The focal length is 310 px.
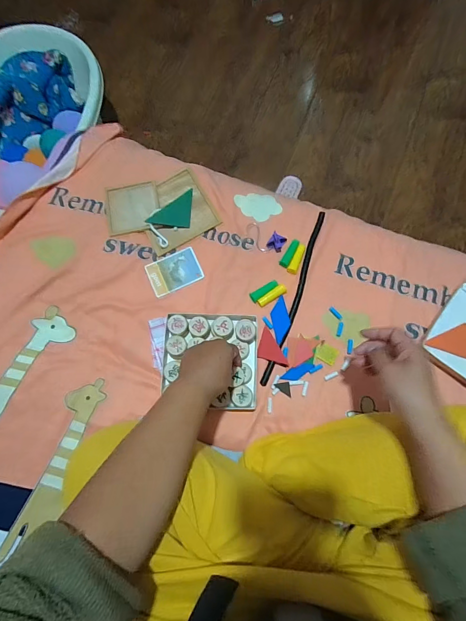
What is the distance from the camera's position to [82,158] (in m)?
0.637

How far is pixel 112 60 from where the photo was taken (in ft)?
4.300

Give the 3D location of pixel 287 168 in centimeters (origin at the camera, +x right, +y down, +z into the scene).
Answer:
(20.7, -54.2, 117.3)

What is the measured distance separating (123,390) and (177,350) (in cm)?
11.9

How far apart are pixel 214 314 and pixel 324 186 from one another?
0.850m

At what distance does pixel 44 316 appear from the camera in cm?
58.0

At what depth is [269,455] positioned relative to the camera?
0.474 meters

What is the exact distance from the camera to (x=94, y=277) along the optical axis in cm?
59.4

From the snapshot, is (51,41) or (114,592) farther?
(51,41)

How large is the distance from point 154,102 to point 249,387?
1.290 m

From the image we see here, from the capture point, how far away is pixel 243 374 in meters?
0.529

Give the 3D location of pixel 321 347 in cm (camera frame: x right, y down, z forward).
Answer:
(15.9, 6.6, 55.1)

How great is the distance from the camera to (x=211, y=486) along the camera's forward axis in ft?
1.162

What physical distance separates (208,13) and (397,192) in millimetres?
1175

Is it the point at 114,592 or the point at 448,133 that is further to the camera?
the point at 448,133

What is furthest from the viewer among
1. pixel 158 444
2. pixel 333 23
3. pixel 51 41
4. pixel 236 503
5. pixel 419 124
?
pixel 333 23

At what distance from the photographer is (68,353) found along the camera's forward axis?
0.564 meters

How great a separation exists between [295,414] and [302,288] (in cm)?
22.6

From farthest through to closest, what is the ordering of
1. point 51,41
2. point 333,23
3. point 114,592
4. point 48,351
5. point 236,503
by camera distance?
point 333,23 > point 51,41 > point 48,351 > point 236,503 > point 114,592

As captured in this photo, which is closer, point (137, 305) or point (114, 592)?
point (114, 592)

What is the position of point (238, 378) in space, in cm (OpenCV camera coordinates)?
(0.9, 11.6, 52.1)

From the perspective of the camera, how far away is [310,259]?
59.1cm

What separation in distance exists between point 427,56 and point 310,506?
175.9 cm
